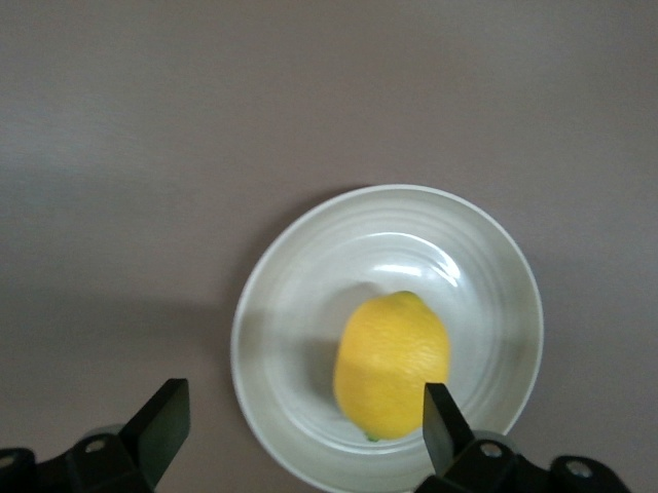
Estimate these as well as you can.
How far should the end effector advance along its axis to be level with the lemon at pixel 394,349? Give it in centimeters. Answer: 4.7 centimeters.
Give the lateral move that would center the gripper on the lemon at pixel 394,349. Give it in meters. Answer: Right: 0.043 meters.
